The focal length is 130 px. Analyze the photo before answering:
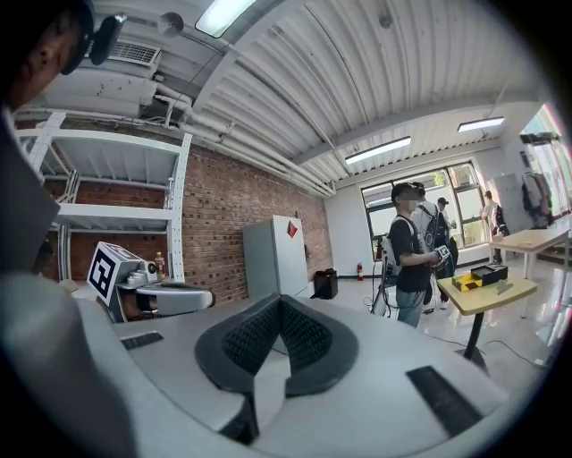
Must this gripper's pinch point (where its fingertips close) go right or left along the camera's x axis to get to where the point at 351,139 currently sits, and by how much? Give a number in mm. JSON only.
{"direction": "right", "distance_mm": 1071}

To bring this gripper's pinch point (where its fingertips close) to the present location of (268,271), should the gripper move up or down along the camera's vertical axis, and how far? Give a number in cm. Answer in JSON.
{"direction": "down", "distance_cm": 38.5}

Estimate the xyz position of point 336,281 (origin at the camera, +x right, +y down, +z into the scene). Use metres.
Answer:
(1.125, 1.163, 2.663)

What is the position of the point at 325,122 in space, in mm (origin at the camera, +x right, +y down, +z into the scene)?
(619, -1549, 1651)

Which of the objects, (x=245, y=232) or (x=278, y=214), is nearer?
(x=245, y=232)

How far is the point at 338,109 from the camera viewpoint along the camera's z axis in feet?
4.644

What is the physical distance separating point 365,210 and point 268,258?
11.274 ft

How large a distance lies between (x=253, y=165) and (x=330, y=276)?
8.067 feet

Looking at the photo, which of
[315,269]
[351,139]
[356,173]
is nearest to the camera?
[351,139]

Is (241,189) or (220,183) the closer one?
(220,183)

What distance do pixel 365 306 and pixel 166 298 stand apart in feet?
8.461

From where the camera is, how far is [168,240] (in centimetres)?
97.3

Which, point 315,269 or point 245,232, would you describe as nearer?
point 245,232

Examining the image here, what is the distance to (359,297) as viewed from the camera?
2.213 metres

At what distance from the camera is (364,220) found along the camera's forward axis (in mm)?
3393

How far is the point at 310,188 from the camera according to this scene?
10.344ft

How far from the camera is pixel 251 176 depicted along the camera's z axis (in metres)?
1.943

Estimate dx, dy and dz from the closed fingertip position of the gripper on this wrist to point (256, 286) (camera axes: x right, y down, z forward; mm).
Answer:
(-301, 609, 1300)

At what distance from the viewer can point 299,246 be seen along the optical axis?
1.524 metres

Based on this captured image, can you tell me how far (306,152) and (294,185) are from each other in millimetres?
758

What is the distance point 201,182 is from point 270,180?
1.194 metres

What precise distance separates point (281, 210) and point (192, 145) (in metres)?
1.644

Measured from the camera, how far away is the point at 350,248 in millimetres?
3546

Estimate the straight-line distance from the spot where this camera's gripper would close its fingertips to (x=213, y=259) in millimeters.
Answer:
1465

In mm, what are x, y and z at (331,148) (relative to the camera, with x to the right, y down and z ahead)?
(789, -1318, 1998)

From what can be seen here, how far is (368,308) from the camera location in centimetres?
176.1

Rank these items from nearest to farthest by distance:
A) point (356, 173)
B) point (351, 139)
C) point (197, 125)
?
point (197, 125) < point (351, 139) < point (356, 173)
